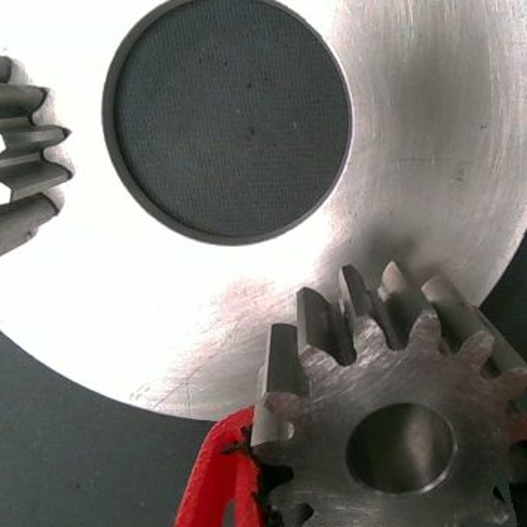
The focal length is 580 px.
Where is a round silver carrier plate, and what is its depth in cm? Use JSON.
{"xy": [429, 122], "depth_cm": 12.3}
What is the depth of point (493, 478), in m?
0.08
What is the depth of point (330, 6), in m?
0.12
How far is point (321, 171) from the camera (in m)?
0.13
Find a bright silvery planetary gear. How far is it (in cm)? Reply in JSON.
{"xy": [394, 432], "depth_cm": 8.5}
